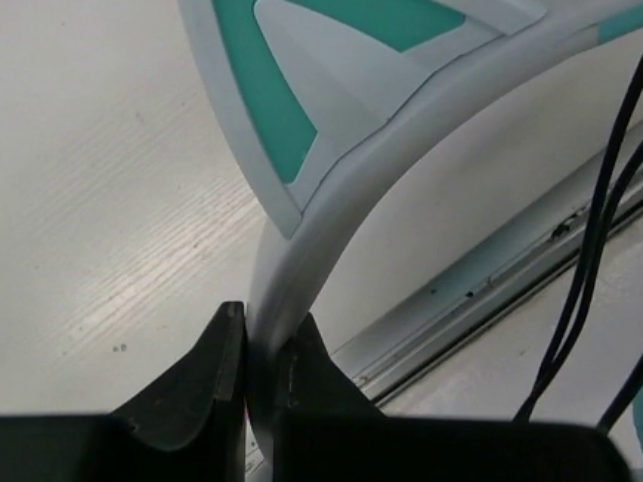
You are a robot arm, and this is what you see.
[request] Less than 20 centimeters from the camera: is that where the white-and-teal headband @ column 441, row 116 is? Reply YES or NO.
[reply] YES
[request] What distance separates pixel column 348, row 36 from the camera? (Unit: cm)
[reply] Approximately 8.8 centimeters
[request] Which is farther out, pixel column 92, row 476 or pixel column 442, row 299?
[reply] Pixel column 442, row 299
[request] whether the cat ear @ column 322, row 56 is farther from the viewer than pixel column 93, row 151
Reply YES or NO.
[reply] NO
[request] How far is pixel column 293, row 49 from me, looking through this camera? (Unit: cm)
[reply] Approximately 8.9 centimeters
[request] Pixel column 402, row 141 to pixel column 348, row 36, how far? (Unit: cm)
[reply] Approximately 1.8 centimeters
